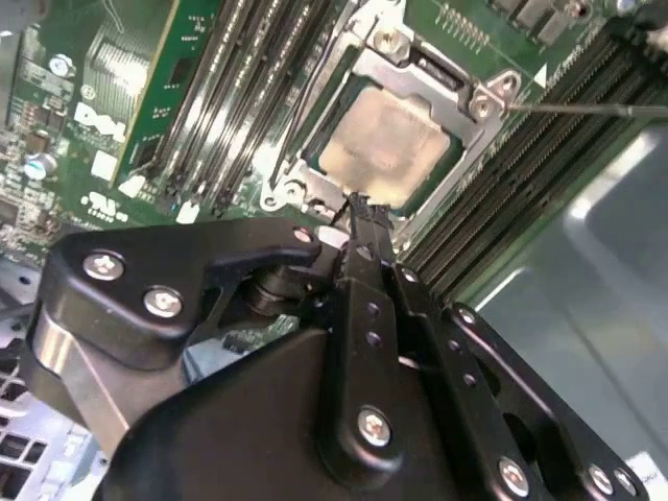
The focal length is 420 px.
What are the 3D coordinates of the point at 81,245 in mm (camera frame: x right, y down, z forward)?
(-43, 0, 71)

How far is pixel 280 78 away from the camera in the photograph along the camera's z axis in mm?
157

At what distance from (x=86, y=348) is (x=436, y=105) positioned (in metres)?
0.14

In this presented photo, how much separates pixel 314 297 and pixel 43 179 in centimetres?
14.3

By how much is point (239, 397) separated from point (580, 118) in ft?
0.57

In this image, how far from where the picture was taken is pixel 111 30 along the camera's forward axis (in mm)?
147

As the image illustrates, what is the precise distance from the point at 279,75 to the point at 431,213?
3.53 inches

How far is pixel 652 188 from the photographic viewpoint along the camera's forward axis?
16.5cm

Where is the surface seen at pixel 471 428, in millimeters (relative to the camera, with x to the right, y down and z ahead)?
(24, 31, 71)

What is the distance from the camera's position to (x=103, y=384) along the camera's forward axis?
62 mm

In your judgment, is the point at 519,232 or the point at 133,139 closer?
the point at 133,139

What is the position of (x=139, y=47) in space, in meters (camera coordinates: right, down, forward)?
(-0.071, -0.074, 0.150)

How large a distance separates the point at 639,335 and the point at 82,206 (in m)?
0.23

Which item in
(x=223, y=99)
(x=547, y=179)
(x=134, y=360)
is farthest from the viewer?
(x=547, y=179)

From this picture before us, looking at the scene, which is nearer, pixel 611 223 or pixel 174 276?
pixel 174 276

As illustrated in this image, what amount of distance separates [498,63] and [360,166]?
2.55 inches

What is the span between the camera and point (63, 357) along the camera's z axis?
0.07m

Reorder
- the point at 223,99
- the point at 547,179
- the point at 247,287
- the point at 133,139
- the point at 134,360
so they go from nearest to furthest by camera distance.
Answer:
1. the point at 134,360
2. the point at 247,287
3. the point at 133,139
4. the point at 223,99
5. the point at 547,179

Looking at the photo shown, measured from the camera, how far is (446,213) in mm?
192

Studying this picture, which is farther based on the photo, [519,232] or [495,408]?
[519,232]

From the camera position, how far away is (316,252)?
0.11m

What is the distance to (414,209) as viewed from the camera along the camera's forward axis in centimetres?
18.9

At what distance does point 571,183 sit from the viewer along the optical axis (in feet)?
0.60
